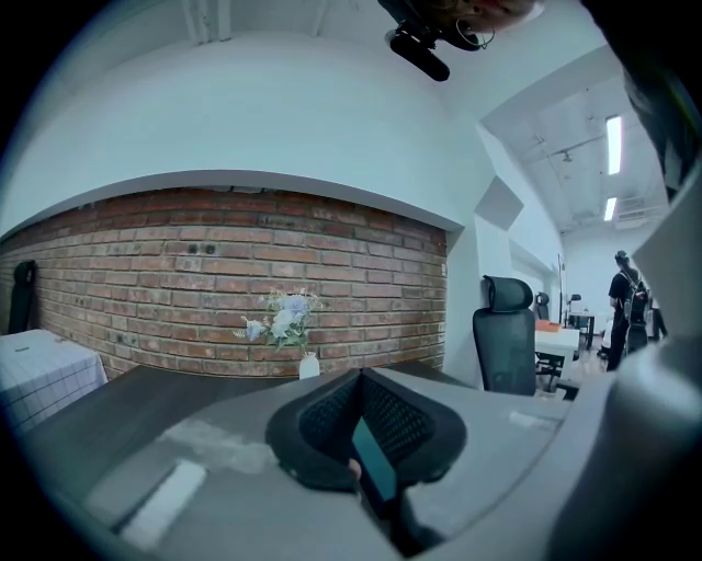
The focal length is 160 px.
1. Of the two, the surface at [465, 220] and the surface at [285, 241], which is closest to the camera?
the surface at [285, 241]
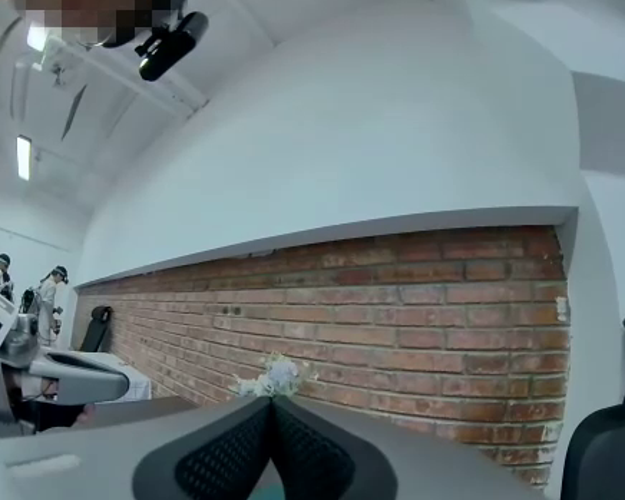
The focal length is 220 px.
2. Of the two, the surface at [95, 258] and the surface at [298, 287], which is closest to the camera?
the surface at [298, 287]
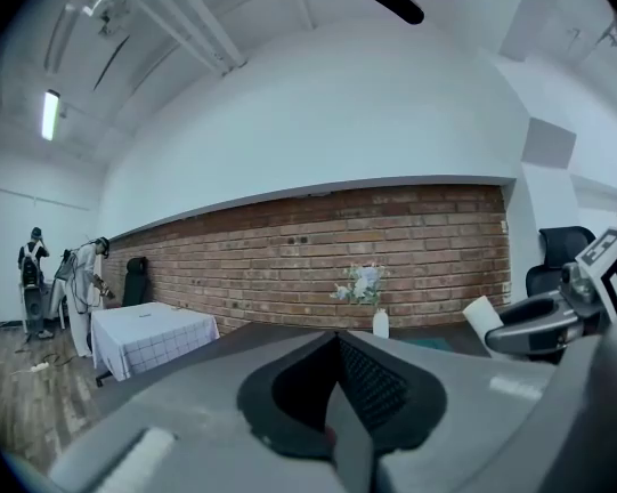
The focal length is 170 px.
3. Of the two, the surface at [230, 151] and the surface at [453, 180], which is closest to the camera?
the surface at [453, 180]
